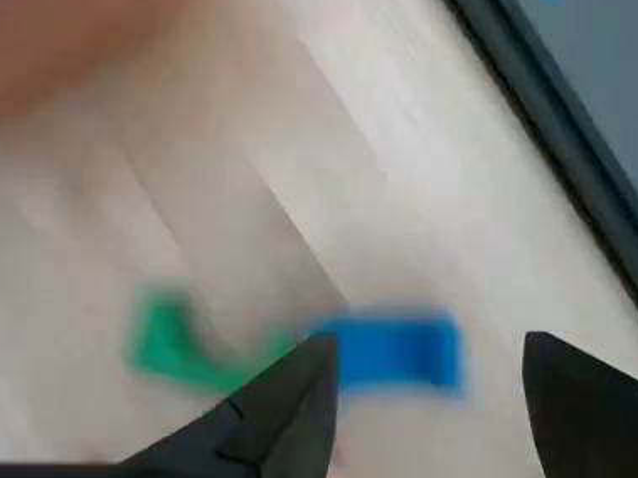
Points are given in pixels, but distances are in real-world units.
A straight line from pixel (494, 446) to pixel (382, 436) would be 0.051 m long.
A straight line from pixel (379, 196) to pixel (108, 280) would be 0.124 m long.
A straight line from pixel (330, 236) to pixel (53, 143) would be 0.127 m long.
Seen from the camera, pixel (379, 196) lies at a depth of 0.242 m.
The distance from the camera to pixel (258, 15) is 0.248 m.
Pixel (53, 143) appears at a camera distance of 0.250 m.
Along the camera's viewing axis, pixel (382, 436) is 0.237 m out.
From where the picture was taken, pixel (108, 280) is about 0.246 m away.
